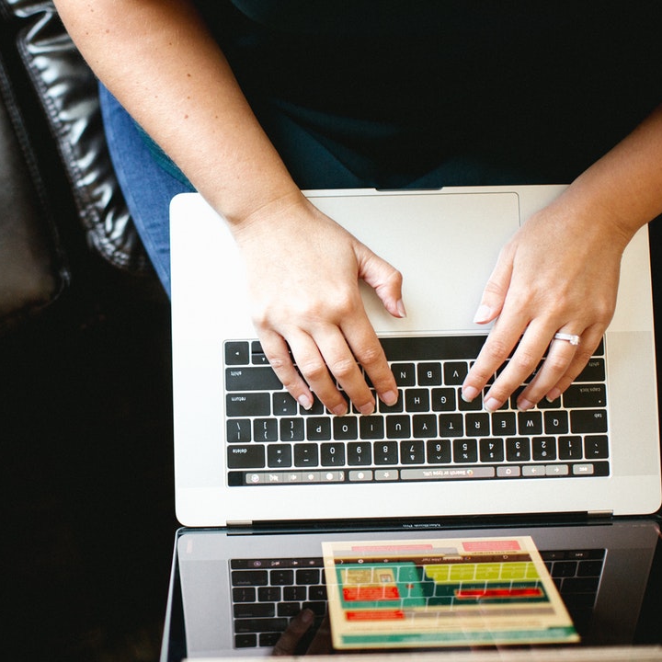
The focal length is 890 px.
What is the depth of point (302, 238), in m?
0.605
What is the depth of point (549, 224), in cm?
60.9
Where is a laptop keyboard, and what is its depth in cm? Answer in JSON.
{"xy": [409, 425], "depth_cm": 62.3}
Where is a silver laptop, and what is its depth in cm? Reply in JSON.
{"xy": [428, 369], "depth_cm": 62.1}
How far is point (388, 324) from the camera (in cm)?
62.0
